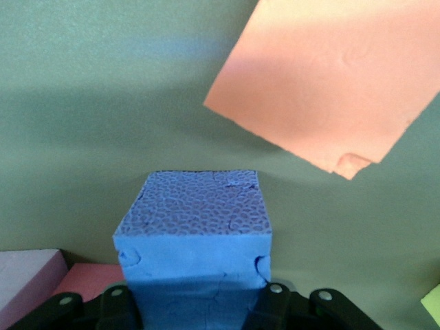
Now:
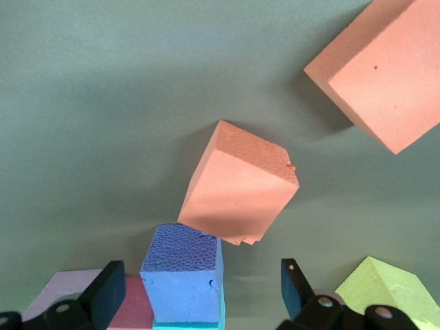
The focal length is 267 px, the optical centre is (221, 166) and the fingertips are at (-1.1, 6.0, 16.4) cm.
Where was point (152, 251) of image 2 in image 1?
[139, 205]
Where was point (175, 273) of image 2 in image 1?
[188, 239]
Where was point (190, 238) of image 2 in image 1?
[209, 187]
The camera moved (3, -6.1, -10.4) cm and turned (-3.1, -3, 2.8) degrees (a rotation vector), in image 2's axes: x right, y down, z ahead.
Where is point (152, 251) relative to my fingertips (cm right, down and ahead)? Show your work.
Match in image 1: (139, 205)
Lens distortion: small
With the camera's turn undone = (139, 205) rotated by (3.1, 3, -2.8) degrees = (156, 193)
Disparity in y = 193 - 251 = -58 px
Pixels from centre = 193 - 166 = 27 px
Depth = (focal length * move down - pixels from centre * move ahead) / disparity = (267 * (-6.1) - 27 * (-10.4)) / (-58) = (-1628.7 - (-280.8)) / (-58) = -1347.9 / (-58) = 23.2 cm
Right of the camera = (x - centre x) * depth / focal length = (152 - 221) * 23.2 / 267 = -6.0 cm
Down from the camera = (y - centre y) * depth / focal length = (251 - 166) * 23.2 / 267 = 7.4 cm
From the fingertips = (right, down, depth) - fingertips = (-6.0, 7.4, 23.2) - (-1.1, 6.0, 16.4) = (-4.9, 1.4, 6.8) cm
Would closing now pinch that exact spot? no
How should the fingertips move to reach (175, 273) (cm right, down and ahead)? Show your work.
Match in image 1: (188, 239)
Lens distortion: small
With the camera's turn undone = (188, 239) rotated by (3.1, 3, -2.8) degrees = (206, 225)
Disparity in y = 225 - 273 = -48 px
Pixels from centre = 225 - 166 = 59 px
Depth = (focal length * move down - pixels from centre * move ahead) / disparity = (267 * (-6.1) - 59 * (-10.4)) / (-48) = (-1628.7 - (-613.6)) / (-48) = -1015.1 / (-48) = 21.1 cm
Right of the camera = (x - centre x) * depth / focal length = (175 - 221) * 21.1 / 267 = -3.6 cm
Down from the camera = (y - centre y) * depth / focal length = (273 - 166) * 21.1 / 267 = 8.5 cm
From the fingertips = (right, down, depth) - fingertips = (-3.6, 8.5, 21.1) - (-1.1, 6.0, 16.4) = (-2.5, 2.5, 4.7) cm
Would closing now pinch that exact spot? no
